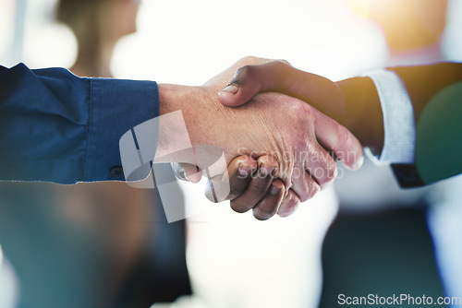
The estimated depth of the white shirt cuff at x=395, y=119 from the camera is 33.2 centimetres.
